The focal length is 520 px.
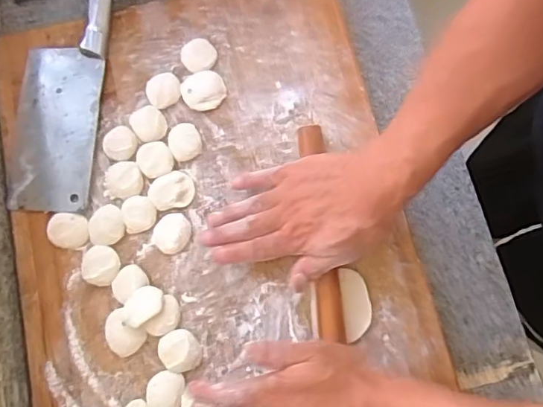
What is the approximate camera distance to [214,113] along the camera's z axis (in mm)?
553

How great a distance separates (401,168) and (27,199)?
1.231ft

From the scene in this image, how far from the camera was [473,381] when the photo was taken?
51.5 centimetres

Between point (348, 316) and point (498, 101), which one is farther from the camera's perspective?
point (348, 316)

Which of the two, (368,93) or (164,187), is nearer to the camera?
(164,187)

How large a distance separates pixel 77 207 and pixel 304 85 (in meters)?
0.271

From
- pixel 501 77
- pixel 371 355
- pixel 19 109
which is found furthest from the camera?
pixel 19 109

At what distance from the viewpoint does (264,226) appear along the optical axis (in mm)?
487

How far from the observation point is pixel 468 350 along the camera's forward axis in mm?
521

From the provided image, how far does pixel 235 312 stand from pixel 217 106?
21.6cm

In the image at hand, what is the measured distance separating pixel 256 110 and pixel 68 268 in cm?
25.2

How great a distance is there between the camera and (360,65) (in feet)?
1.925

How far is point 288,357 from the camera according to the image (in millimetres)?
434

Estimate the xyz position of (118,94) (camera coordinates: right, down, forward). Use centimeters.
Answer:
(-16.7, -12.0, 56.1)

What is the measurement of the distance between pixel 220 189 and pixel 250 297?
4.52 inches

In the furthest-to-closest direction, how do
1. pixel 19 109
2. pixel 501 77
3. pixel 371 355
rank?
pixel 19 109 > pixel 371 355 > pixel 501 77

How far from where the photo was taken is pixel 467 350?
0.521 metres

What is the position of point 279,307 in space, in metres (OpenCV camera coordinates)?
(0.008, 0.101, 0.510)

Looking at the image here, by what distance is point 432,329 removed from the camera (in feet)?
1.646

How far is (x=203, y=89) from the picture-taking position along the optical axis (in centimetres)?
55.2

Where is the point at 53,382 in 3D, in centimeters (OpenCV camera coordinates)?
(-20.6, 16.9, 49.5)

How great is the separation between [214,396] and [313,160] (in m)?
0.226

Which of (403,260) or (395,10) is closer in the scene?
(403,260)
